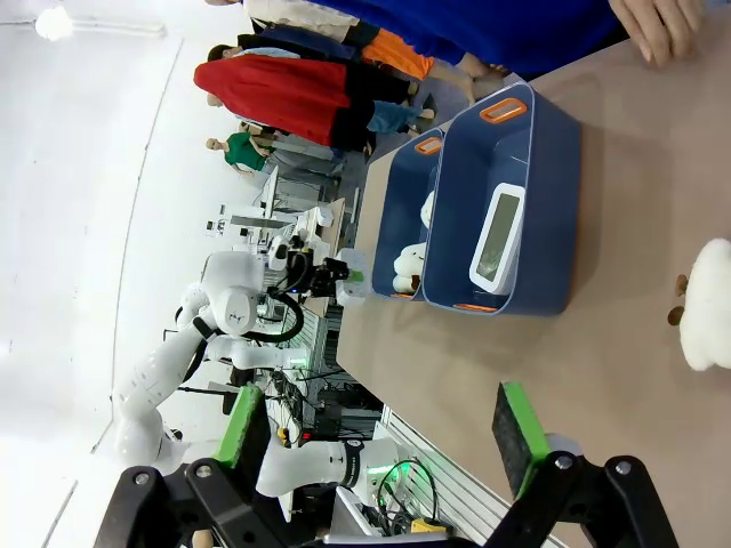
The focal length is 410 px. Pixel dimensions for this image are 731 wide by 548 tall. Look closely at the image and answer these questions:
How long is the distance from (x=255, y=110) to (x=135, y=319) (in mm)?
2160

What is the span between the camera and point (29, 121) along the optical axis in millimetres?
2694

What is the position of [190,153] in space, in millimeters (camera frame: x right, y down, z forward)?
(-1572, -1121, 3339)

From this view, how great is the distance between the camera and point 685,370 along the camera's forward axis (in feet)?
0.944

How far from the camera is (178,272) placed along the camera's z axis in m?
3.371

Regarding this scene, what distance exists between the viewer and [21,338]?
280.3cm

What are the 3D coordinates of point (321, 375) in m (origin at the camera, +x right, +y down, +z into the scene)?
(-0.236, 0.486, 2.079)

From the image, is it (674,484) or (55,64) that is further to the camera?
(55,64)

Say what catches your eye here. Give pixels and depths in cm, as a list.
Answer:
- basket (537, 184): 40.6 cm

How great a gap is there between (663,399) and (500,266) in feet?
0.801

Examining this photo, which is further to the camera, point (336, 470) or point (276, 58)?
point (276, 58)

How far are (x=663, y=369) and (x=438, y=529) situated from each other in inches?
25.22

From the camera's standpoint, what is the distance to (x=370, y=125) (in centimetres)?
257.7

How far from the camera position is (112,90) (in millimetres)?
2994

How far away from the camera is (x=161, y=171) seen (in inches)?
127.95

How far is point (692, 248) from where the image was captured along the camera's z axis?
29.9 centimetres

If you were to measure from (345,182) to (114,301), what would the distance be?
2609mm

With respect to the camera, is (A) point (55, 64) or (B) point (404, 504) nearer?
(B) point (404, 504)
